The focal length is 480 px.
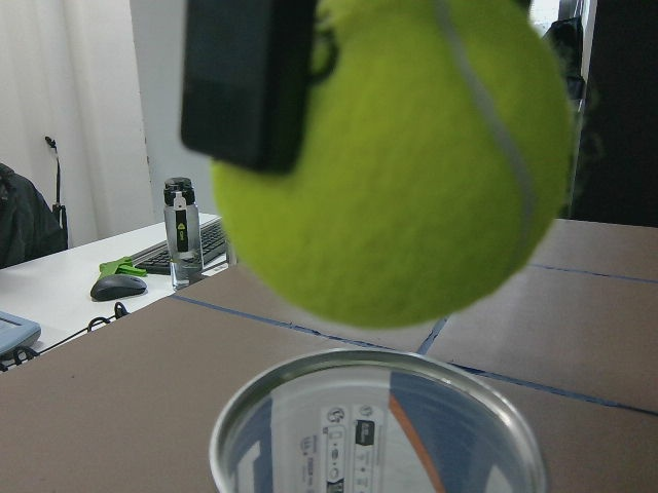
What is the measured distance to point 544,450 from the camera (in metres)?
0.403

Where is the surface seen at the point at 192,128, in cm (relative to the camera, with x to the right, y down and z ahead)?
(-2.8, -2.5, 9.8)

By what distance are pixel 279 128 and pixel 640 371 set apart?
1.874 feet

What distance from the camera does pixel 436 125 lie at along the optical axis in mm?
91

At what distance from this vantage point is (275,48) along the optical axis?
0.285 ft

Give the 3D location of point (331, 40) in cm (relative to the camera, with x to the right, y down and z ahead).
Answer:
(0.0, -4.0, 9.1)

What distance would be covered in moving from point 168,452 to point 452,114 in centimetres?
40.7

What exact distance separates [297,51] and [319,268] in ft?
0.142

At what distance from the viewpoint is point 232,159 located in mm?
95

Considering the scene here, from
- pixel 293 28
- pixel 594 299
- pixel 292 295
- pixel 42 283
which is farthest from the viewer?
pixel 42 283

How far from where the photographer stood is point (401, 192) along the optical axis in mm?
94

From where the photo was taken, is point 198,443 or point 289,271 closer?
point 289,271

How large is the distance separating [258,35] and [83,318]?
923mm

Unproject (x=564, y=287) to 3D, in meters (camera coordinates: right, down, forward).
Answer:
(0.371, 0.060, 0.754)

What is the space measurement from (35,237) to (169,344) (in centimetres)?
91.3

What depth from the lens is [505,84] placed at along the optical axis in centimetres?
9.4

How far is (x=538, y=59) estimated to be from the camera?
0.096m

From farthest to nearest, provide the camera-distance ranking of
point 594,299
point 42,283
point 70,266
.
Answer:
point 70,266 → point 42,283 → point 594,299

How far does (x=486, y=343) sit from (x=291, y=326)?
0.814 feet

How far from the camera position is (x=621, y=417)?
444 millimetres

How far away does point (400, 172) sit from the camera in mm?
93

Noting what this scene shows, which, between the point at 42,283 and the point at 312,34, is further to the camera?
the point at 42,283

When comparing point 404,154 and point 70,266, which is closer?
point 404,154
